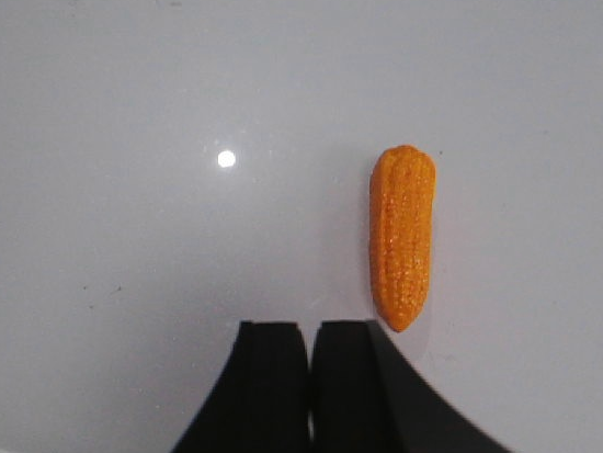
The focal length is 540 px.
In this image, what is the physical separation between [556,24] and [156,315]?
17.44 inches

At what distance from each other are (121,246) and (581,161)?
36.8 cm

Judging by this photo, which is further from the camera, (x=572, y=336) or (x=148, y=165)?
(x=148, y=165)

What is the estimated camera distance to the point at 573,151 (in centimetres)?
44.6

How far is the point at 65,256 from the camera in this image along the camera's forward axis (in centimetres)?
38.7

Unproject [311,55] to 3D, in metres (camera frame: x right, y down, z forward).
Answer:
(0.009, -0.152, 0.479)

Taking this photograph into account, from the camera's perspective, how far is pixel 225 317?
1.224 feet

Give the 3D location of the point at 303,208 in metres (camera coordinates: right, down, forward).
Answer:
(0.001, -0.013, 0.412)

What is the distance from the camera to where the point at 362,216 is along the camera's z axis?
0.41 metres

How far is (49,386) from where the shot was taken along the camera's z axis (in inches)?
13.74

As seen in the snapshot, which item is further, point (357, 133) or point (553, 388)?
point (357, 133)

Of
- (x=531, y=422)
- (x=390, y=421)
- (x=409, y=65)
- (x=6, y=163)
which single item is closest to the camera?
(x=390, y=421)

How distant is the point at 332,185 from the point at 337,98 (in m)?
0.09

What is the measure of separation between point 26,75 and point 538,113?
0.43 m

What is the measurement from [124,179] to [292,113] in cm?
14.5

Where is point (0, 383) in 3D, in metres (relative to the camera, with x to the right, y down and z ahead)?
(-0.192, 0.100, 0.349)

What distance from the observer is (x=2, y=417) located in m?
0.34

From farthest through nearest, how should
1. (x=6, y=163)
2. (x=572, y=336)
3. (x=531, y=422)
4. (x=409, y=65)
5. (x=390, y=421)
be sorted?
(x=409, y=65), (x=6, y=163), (x=572, y=336), (x=531, y=422), (x=390, y=421)

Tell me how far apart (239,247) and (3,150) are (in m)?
0.20

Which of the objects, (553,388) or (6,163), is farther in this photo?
(6,163)

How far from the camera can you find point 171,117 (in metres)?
0.44

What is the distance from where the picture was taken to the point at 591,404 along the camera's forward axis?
0.36 meters

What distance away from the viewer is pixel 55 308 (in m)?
0.37
